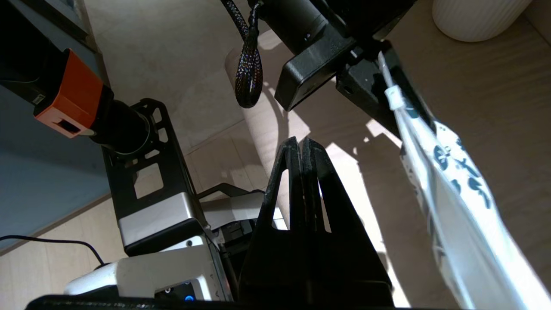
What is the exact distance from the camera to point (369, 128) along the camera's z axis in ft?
1.091

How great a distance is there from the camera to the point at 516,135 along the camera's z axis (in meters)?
0.297

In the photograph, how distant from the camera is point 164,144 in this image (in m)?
0.557

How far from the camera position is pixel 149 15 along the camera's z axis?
5.396ft

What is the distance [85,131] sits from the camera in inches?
16.90

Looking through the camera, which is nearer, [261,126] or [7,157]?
[261,126]

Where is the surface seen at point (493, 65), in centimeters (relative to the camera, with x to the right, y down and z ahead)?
(25.3, -10.5, 32.3)

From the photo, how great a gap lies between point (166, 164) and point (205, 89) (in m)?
0.920

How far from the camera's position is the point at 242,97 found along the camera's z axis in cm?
17.7

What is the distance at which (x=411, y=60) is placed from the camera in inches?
13.60

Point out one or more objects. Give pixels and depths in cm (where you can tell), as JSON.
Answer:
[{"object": "white ribbed cup", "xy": [473, 17], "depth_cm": 30.2}, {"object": "slider", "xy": [393, 95], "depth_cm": 16.3}, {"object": "bag", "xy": [447, 172]}]

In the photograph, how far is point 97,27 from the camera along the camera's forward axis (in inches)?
68.54

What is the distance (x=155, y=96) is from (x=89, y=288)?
4.454 feet

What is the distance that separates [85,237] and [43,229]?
230 mm

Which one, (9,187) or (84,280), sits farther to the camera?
(9,187)

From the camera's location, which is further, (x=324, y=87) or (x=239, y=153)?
(x=239, y=153)

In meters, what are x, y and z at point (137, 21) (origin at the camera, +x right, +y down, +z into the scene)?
(-0.845, -0.801, 1.657)

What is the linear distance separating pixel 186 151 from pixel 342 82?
4.009 feet
